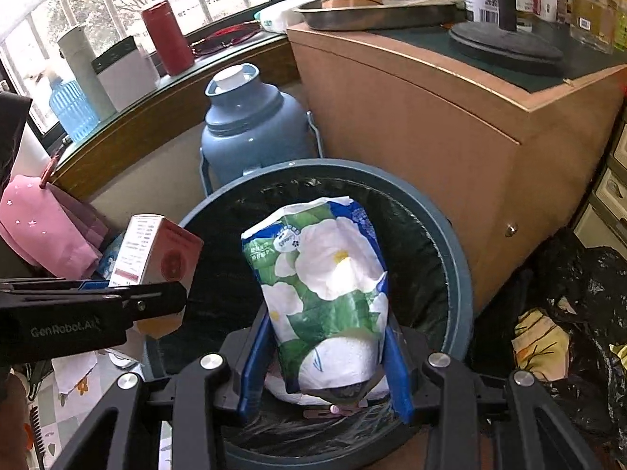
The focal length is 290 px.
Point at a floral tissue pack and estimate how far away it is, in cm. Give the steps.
Pixel: (315, 258)
Endpoints: (271, 319), (386, 283)
Apparent size = sqrt((386 - 271)^2 + (319 - 283)^2) = 121 px
Actual size: about 4.5 cm
Depth = focal length * actual size / apparent size = 290 * 4.5 / 121 = 10.8 cm
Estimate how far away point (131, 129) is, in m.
0.386
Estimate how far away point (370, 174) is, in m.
0.251
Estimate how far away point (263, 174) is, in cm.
28.0
